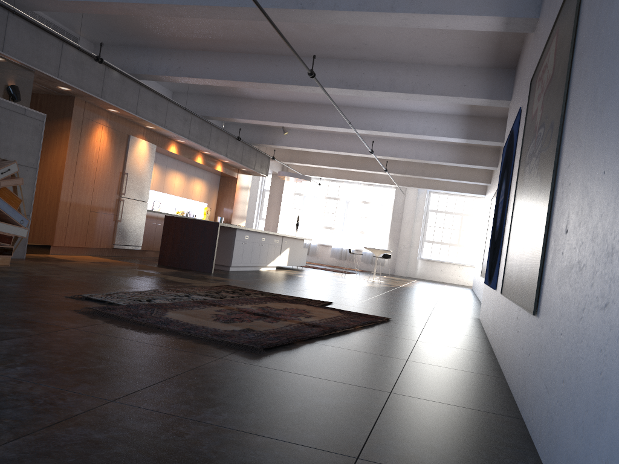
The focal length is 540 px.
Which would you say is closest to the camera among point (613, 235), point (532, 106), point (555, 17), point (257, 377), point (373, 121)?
point (613, 235)

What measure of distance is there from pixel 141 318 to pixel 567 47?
3.60 metres

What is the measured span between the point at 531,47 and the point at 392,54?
2.88 m

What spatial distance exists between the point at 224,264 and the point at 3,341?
8086 mm

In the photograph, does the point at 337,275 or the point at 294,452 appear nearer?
the point at 294,452

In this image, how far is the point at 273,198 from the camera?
21312 millimetres

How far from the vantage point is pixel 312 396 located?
286 centimetres

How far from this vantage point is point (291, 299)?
24.0 feet

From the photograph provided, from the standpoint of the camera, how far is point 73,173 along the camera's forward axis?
927 centimetres

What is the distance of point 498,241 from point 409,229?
1613 cm

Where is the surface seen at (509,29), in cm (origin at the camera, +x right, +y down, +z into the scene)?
(196, -237, 592)

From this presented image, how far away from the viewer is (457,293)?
15320mm

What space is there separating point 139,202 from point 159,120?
5.80 feet

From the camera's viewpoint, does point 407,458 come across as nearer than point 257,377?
Yes

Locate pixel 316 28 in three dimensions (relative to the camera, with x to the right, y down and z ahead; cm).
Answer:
(-24, -318, 791)

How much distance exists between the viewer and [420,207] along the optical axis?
22814 millimetres

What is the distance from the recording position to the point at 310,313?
19.9 ft

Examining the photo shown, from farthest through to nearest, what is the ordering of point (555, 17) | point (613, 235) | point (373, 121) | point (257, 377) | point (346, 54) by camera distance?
point (373, 121) → point (346, 54) → point (555, 17) → point (257, 377) → point (613, 235)

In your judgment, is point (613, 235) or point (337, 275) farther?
point (337, 275)

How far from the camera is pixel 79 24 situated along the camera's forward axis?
916 cm

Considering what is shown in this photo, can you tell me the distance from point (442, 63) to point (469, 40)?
1060 mm

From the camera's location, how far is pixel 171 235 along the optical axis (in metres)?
10.2

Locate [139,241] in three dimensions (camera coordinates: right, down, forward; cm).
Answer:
(-410, -5, 1138)
